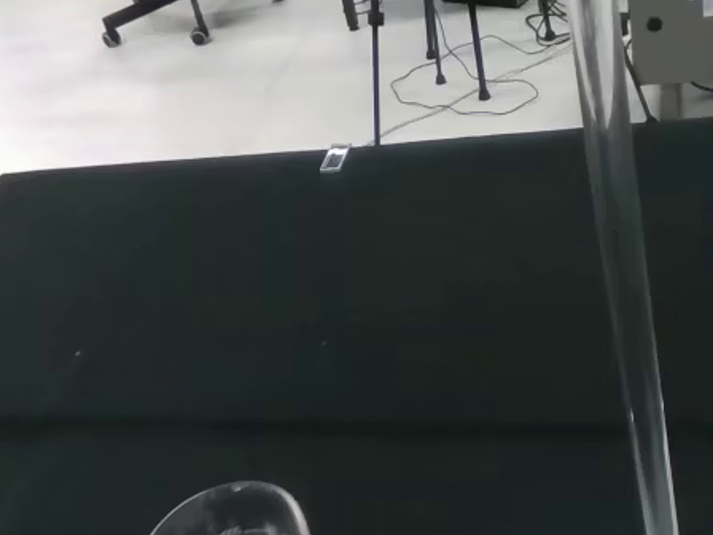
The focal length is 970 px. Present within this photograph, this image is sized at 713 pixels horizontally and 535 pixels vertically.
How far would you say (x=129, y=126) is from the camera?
9.577 feet

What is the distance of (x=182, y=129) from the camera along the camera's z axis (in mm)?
2817

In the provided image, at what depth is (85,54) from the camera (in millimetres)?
3509

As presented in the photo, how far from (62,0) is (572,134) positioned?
3.703 meters

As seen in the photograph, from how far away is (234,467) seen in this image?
561mm

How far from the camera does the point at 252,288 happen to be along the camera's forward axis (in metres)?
0.708

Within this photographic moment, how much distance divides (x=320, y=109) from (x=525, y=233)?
6.868 ft

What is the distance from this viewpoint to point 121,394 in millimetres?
642

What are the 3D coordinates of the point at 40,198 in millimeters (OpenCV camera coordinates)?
(-288, -63, 909)

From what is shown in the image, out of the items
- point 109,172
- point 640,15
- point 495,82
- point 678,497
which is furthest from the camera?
point 495,82

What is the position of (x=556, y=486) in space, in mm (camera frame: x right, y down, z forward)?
(103, 113, 496)

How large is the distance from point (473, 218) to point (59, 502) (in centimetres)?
34.4

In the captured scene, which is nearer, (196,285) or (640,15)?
(196,285)

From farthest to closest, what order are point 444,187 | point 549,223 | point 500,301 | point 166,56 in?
point 166,56
point 444,187
point 549,223
point 500,301

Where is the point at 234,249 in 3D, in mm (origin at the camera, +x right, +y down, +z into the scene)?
(-94, -14, 759)

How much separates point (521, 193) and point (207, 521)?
40.6cm

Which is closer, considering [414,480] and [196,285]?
[414,480]

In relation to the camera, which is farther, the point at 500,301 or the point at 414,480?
the point at 500,301

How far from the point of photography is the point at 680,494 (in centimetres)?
47.5

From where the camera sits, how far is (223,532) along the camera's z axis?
0.420 m

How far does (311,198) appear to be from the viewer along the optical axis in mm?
802

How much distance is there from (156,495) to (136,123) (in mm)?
2499

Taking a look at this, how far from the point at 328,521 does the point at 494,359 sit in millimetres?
147
